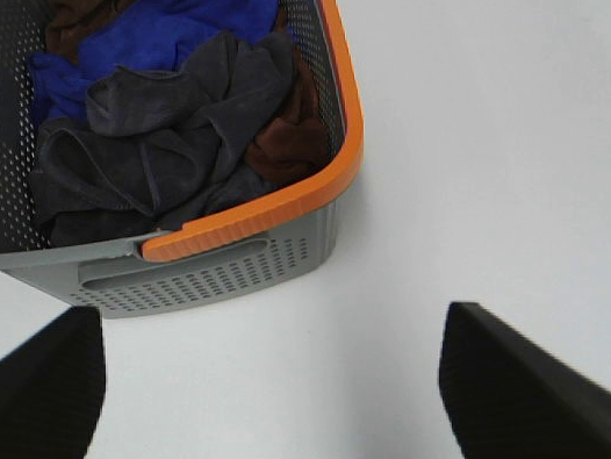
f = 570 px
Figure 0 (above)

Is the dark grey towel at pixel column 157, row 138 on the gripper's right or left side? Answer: left
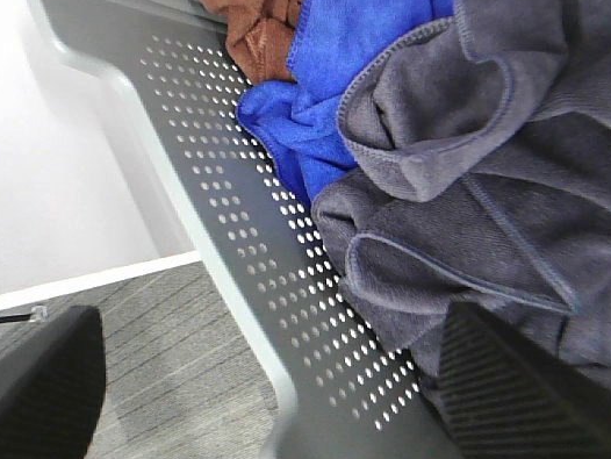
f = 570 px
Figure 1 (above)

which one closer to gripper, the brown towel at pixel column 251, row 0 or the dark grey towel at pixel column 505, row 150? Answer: the dark grey towel
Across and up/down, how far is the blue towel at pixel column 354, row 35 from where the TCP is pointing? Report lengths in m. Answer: right: 0.053 meters / up: 0.040 meters
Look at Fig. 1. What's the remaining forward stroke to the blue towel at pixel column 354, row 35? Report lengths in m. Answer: approximately 0.247 meters
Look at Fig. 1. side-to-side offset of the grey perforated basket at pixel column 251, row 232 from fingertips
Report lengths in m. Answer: left: 0.008 meters
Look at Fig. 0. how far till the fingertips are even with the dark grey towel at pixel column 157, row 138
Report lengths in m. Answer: approximately 0.351 meters
